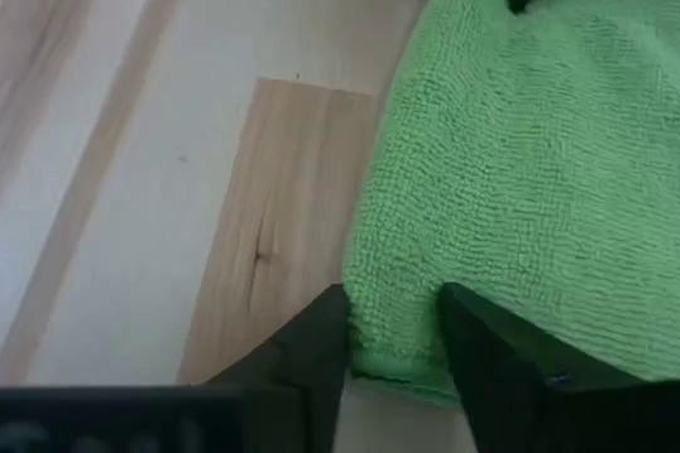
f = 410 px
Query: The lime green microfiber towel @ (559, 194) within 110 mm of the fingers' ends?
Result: Yes
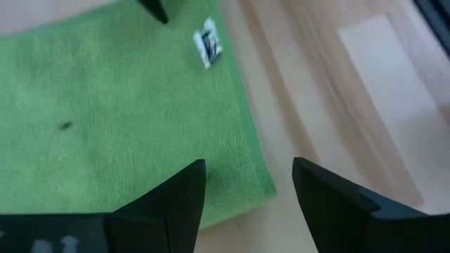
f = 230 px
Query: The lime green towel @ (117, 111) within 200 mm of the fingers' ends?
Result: Yes
